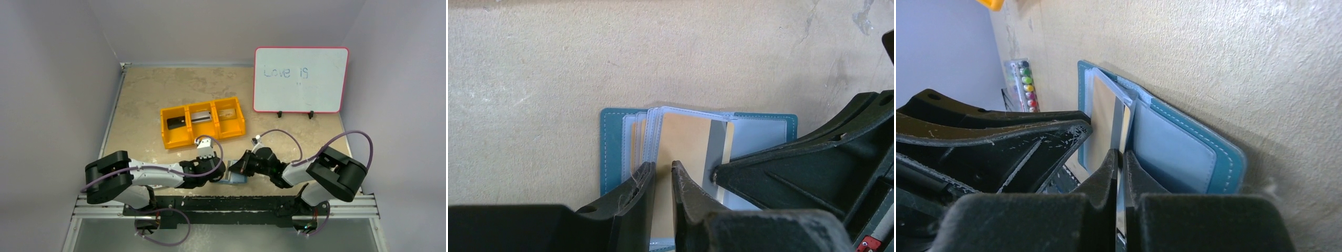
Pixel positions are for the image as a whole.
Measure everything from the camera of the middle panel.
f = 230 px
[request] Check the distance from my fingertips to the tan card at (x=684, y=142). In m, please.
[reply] I'd put it at 0.026 meters.
